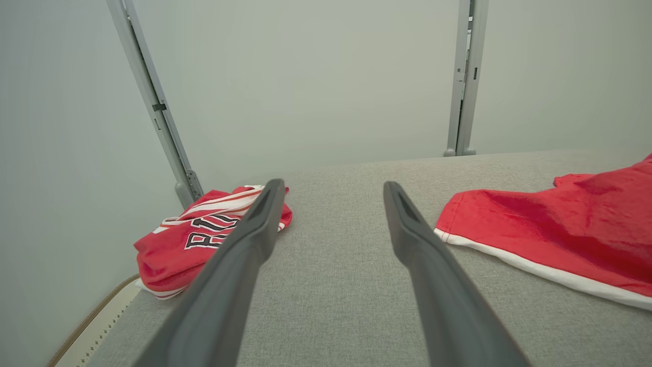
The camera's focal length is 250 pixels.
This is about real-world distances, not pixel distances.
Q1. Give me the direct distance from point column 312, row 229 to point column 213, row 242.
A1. ~13.0 cm

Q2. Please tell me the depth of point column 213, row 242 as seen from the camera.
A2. ~26.6 cm

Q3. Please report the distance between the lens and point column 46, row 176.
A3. ~45.8 cm

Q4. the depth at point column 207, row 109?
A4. ~84.9 cm

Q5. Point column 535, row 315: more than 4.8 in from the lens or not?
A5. yes

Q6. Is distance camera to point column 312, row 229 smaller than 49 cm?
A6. yes

